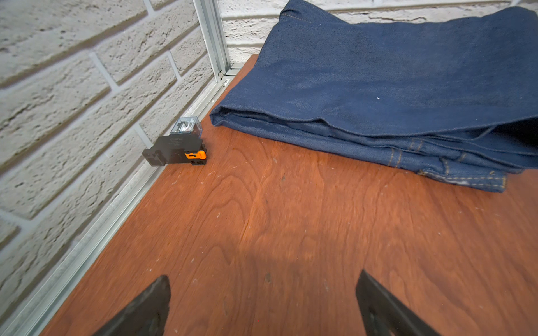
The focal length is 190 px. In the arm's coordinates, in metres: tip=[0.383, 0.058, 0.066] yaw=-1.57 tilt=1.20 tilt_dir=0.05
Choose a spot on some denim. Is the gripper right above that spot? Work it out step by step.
Denim: at (415, 97)
Going straight down, the gripper lands at: (272, 305)
Gap right in the picture: about 0.184 m
Gap up in the picture: about 0.190 m
Picture right, in the arm's axes = (cos(yaw), sin(yaw)) = (cos(-1.57), sin(-1.57)) = (0.001, -1.000)
Picture up, in the arm's axes = (-sin(yaw), cos(yaw)) = (1.000, 0.001)
Move = gap right * picture right + gap up * picture up = 0.184 * (0.001, -1.000) + 0.190 * (1.000, 0.001) = (0.190, -0.184) m
Target = tip + move = (0.383, 0.058) + (0.190, -0.184) = (0.573, -0.126) m
Length of the move = sqrt(0.190^2 + (-0.184)^2) = 0.264 m
Lined up (within 0.02 m)? 0.264 >= 0.02, so no
